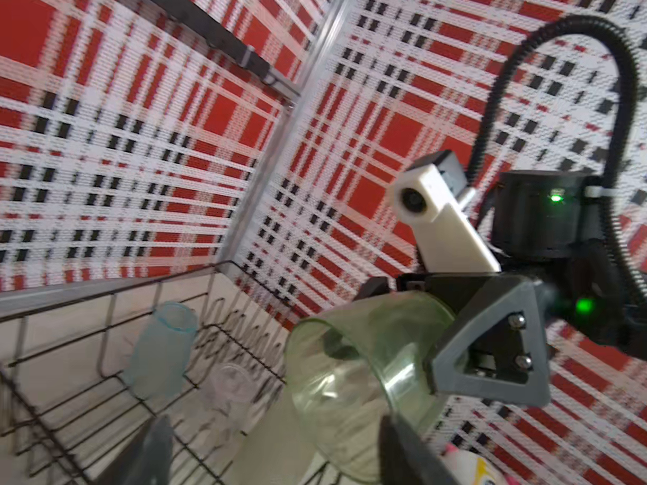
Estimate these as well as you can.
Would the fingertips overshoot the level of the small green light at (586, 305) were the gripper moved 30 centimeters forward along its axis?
Yes
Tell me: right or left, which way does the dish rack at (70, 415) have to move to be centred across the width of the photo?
Right
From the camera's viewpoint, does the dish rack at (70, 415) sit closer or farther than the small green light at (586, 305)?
Farther
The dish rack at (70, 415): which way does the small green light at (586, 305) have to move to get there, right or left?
Left
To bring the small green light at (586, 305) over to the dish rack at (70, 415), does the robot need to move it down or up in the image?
Down
